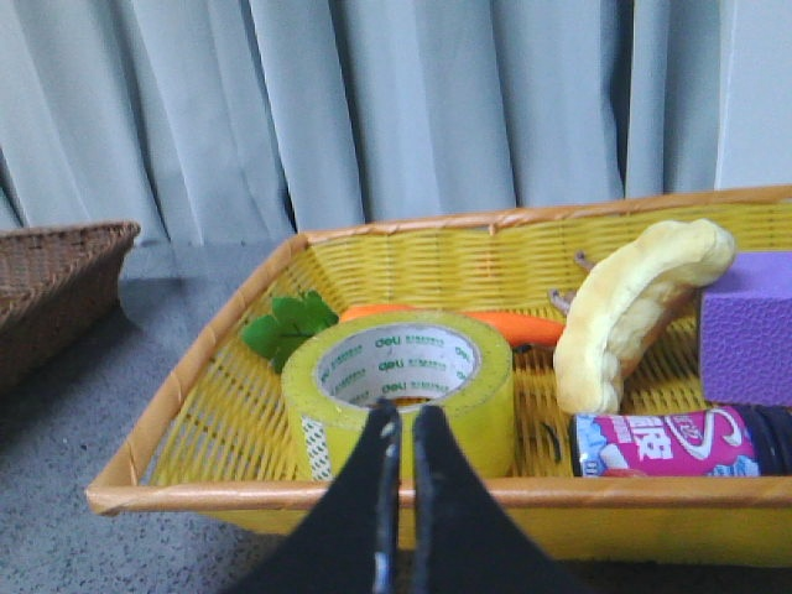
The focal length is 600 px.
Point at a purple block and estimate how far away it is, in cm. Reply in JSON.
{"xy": [748, 328], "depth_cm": 29.3}
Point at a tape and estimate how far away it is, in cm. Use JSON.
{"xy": [399, 385], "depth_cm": 34.9}
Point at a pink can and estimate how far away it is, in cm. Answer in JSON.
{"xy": [676, 442], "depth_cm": 22.6}
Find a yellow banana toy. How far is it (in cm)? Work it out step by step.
Position in the image: (630, 311)
Opposite edges: (557, 403), (697, 219)
Size in the image = sqrt((697 - 557)^2 + (403 - 219)^2) = 231 px
Actual size ≈ 11.5 cm
Depth = focal length * actual size / size in the image = 600 * 11.5 / 231 = 29.9 cm
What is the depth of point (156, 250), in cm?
68.6
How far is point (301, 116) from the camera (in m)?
0.604
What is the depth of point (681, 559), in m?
0.229
